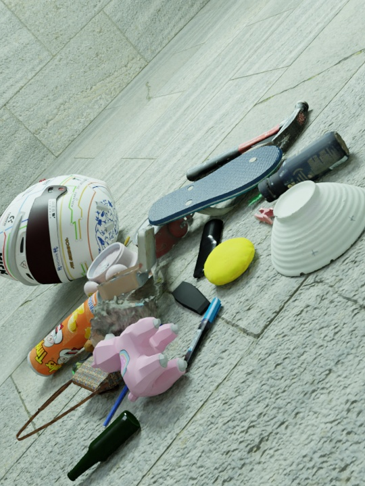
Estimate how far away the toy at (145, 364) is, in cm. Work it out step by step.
Edges: (92, 366), (177, 326)
Physical span across the line of sight ≈ 13.9 cm
Apparent span = √((177 − 92)² + (366 − 326)²) = 94 px
Focal length ≈ 620 px
Depth = focal length × physical span ÷ apparent span = 620 × 13.9 ÷ 94 = 91.7 cm
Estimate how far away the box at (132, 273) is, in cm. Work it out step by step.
Edges: (153, 227), (101, 300)
Physical span across the line of sight ≈ 16.2 cm
Apparent span = √((153 − 101)² + (300 − 227)²) = 90 px
Depth = focal length × physical span ÷ apparent span = 620 × 16.2 ÷ 90 = 111.6 cm
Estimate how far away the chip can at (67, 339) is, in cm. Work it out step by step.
Edges: (28, 361), (98, 298)
Physical span across the line of sight ≈ 17.7 cm
Apparent span = √((98 − 28)² + (361 − 298)²) = 94 px
Depth = focal length × physical span ÷ apparent span = 620 × 17.7 ÷ 94 = 116.7 cm
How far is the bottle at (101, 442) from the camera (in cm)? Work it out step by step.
Edges: (69, 479), (135, 417)
Physical span across the line of sight ≈ 12.7 cm
Apparent span = √((135 − 69)² + (479 − 417)²) = 91 px
Depth = focal length × physical span ÷ apparent span = 620 × 12.7 ÷ 91 = 86.5 cm
